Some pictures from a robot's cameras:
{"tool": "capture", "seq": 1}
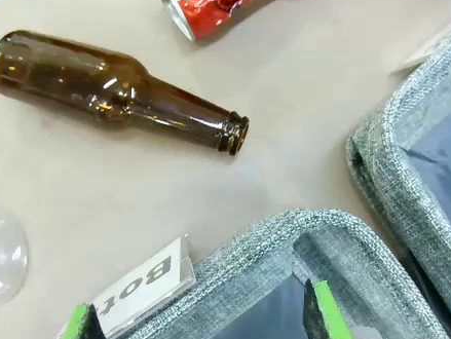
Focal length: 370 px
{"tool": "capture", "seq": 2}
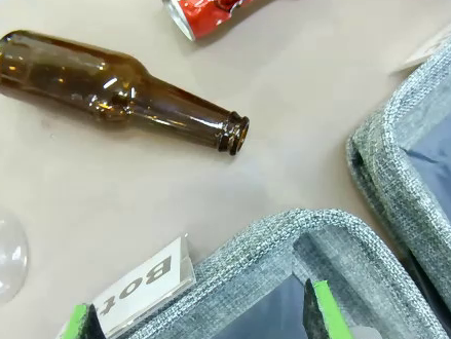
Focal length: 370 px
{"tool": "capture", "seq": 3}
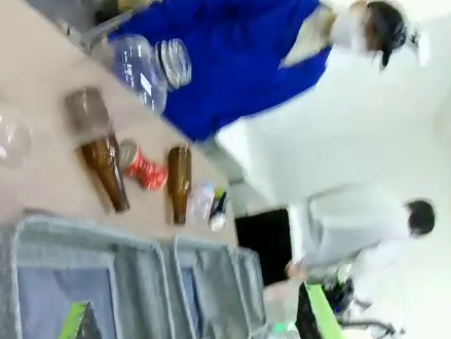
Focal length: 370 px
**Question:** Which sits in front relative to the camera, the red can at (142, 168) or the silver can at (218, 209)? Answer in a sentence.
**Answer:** Pretty sure it's the red can.

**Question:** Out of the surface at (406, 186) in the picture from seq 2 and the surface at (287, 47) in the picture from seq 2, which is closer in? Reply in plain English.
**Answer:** The surface at (406, 186) in the picture from seq 2, it seems.

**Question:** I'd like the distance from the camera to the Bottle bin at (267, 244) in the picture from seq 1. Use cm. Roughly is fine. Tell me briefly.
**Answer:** Close to 17 cm.

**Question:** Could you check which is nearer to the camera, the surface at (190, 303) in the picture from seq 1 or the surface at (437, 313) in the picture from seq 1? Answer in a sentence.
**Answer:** The surface at (190, 303) in the picture from seq 1 is nearer the lens.

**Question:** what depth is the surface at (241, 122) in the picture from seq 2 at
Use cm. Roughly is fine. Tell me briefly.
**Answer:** Maybe 23 cm.

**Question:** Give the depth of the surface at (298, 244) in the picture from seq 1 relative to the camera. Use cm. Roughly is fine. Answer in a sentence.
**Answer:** I'd estimate 22 cm.

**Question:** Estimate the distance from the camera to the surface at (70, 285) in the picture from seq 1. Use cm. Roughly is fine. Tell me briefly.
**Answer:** Estimated at 25 cm.

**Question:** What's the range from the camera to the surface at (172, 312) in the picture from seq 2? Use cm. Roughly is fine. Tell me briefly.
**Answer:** Approximately 17 cm.

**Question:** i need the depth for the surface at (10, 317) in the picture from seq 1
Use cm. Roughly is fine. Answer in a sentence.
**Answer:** I'd say 25 cm.

